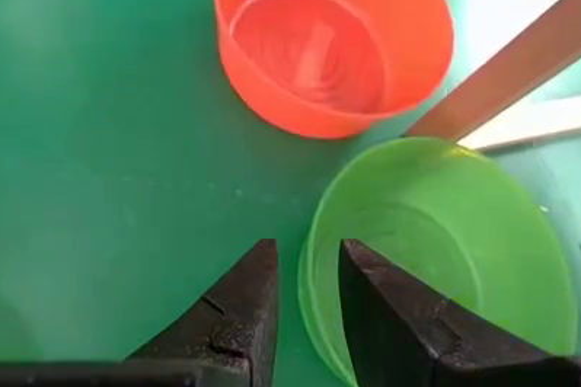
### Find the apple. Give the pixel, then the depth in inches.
can't see any apple

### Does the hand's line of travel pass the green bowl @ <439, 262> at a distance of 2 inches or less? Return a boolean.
false

